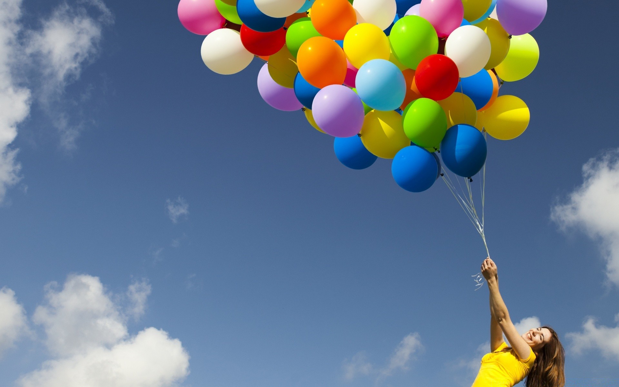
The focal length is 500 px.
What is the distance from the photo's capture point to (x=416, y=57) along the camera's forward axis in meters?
5.03

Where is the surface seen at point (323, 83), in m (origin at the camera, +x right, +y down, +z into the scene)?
(0.14, -1.15, 5.27)

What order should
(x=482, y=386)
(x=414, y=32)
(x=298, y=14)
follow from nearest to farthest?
1. (x=482, y=386)
2. (x=414, y=32)
3. (x=298, y=14)

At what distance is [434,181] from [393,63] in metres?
1.32

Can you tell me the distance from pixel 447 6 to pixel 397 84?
984mm

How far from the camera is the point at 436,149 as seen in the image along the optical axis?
5.26 meters

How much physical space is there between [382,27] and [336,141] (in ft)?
4.53

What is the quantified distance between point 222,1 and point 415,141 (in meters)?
2.70

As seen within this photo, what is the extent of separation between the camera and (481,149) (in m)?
5.03

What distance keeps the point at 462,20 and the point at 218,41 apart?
108 inches

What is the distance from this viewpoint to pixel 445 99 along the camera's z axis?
524 centimetres

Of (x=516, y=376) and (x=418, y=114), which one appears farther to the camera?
(x=418, y=114)

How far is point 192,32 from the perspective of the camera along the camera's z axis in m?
6.16

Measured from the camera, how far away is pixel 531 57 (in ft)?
19.1

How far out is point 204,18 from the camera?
5953 millimetres

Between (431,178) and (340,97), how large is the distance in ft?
4.13

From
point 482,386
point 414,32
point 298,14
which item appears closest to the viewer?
point 482,386

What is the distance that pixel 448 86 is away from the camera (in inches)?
195

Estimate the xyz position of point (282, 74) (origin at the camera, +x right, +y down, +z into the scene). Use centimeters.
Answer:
(-32, -140, 592)

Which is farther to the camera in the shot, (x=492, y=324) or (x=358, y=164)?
(x=358, y=164)

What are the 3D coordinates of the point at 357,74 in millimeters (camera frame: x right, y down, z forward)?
(492, -1218, 5137)

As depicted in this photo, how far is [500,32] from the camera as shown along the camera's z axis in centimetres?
548

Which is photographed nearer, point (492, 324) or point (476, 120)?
point (492, 324)
